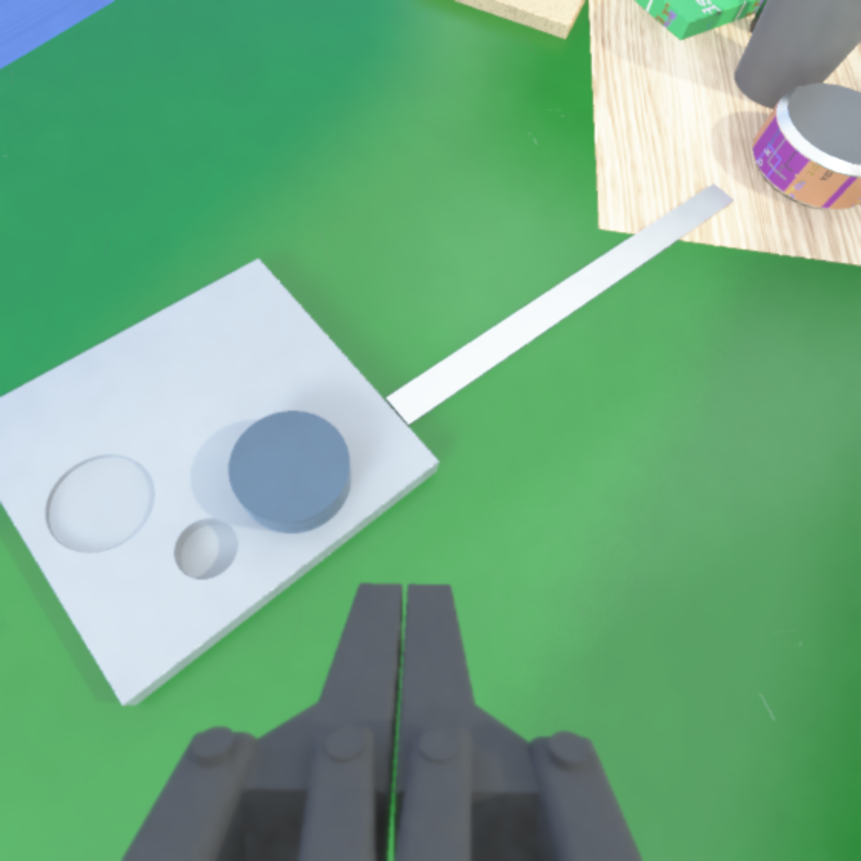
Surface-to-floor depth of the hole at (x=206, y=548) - 0.9 centimeters
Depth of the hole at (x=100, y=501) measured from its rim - 0.3 centimeters
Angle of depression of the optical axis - 65°
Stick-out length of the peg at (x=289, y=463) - 1.9 centimeters
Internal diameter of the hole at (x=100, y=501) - 4.4 centimeters
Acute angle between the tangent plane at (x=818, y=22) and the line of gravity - 7°
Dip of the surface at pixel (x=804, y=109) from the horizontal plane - 0°
